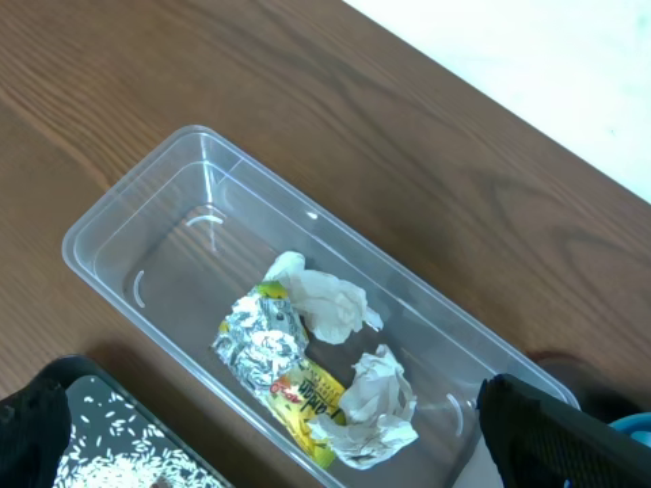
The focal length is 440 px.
Check the distance from my fingertips to the crinkled foil wrapper @ [266, 344]. Roughly is fine.

22 centimetres in a straight line.

